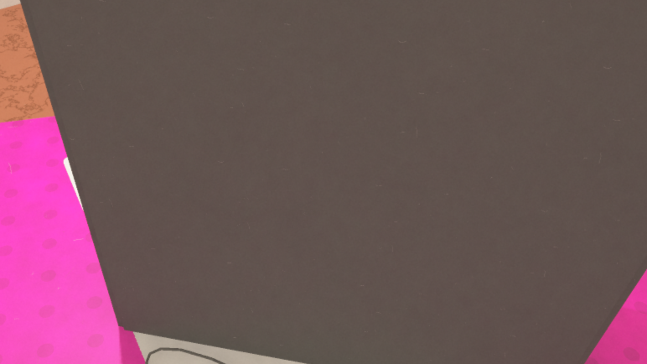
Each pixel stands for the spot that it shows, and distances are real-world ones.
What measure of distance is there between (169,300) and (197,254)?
9.0 cm

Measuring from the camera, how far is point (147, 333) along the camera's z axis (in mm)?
685

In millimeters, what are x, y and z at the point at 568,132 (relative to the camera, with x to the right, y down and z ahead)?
(164, -33, 420)

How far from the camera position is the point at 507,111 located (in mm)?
416

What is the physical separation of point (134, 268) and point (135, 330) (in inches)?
4.48

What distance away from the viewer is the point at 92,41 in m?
0.432

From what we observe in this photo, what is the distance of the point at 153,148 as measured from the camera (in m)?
0.492

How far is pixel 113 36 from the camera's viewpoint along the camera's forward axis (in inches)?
16.78

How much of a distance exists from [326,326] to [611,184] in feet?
0.989

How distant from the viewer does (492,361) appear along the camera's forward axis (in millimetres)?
611

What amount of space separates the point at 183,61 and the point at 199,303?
0.943ft

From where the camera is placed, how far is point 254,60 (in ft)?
1.383

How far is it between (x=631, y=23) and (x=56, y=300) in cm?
64.3

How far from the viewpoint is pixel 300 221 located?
522 millimetres

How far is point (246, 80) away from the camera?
0.434m

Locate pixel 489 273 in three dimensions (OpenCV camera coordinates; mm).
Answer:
(140, 77, 526)

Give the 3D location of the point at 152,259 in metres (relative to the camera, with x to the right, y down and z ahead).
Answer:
(-0.164, 0.075, 0.591)

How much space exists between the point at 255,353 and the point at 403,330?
0.175m
